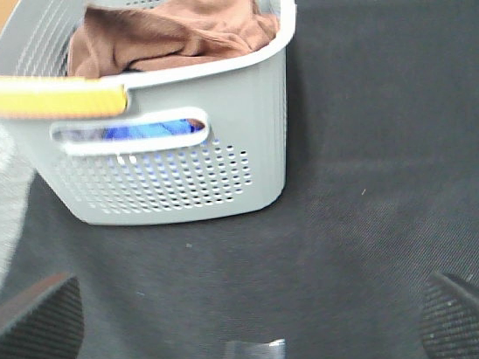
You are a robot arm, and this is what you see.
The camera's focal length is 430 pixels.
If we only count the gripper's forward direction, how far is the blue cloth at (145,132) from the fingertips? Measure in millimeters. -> Looks like 238 millimeters.
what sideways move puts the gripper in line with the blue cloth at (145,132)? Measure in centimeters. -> Estimate: 8.3 centimeters to the left.
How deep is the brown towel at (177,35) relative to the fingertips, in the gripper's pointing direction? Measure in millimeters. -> Around 403 millimeters forward.
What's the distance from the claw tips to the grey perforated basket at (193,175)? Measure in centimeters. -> Around 26.4 centimeters to the grey perforated basket at (193,175).
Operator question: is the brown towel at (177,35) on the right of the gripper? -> Nope
